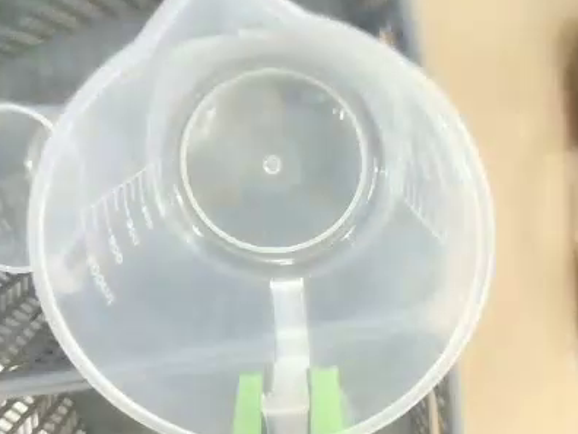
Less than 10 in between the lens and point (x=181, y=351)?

Yes.

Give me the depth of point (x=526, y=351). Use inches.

Depth: 16.6 in.

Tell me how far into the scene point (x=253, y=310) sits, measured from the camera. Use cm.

I'd estimate 17.5 cm.

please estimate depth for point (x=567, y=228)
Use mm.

Estimated at 396 mm.

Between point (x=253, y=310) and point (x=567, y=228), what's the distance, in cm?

Just about 32.8 cm.

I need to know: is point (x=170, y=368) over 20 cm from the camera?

No.

